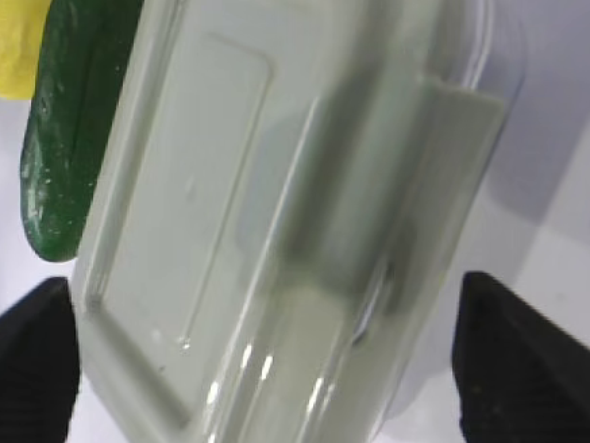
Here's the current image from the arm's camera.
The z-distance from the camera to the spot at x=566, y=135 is 15 cm.
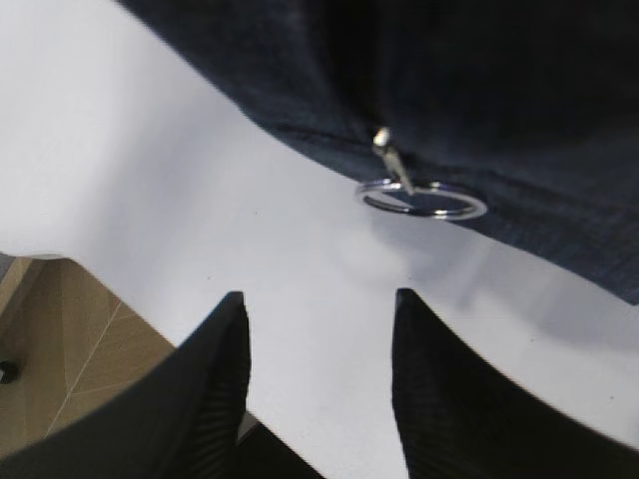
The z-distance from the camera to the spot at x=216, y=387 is 9 cm.
